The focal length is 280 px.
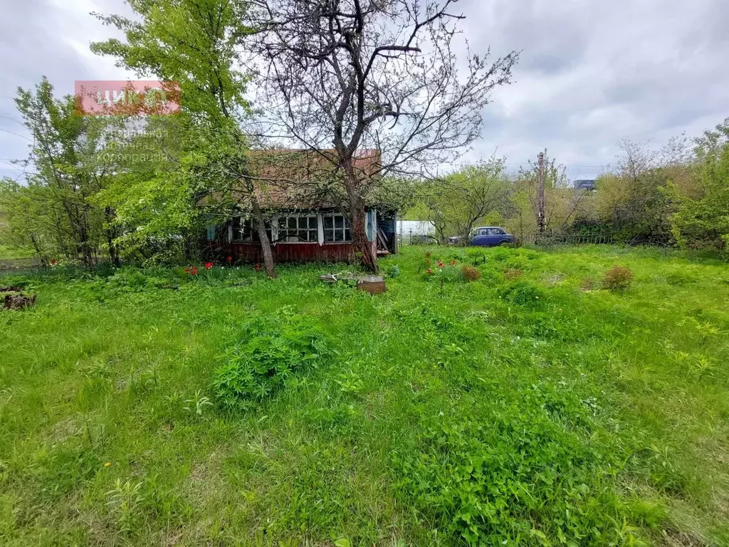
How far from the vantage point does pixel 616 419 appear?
2.23 meters

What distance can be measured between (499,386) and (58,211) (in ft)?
36.2

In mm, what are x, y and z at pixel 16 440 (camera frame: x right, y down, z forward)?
(-2507, 1201, 2033)

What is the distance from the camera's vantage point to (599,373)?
282 centimetres

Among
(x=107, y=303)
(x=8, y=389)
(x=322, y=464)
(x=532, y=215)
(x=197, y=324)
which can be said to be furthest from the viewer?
(x=532, y=215)

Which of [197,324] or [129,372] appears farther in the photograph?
[197,324]

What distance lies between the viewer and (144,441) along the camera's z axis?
2014mm

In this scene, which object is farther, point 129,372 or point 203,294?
point 203,294

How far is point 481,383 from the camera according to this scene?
263 centimetres

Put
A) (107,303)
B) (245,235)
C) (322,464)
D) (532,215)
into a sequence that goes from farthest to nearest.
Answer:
(532,215), (245,235), (107,303), (322,464)

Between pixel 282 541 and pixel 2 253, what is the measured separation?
14401 millimetres

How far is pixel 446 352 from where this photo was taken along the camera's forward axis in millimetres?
3191

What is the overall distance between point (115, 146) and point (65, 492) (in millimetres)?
7294

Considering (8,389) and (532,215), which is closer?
(8,389)

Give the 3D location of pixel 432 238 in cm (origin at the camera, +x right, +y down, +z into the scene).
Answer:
(492, -255, 2044)

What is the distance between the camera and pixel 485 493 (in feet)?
5.21

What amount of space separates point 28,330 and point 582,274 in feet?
34.7

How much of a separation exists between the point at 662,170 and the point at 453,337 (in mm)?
16481

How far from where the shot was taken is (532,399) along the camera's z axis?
2.34 metres

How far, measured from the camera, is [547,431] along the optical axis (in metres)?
1.94

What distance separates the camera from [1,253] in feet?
31.1

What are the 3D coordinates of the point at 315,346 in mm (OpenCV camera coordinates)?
(-545, 816, 3158)

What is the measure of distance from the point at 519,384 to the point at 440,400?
2.70ft
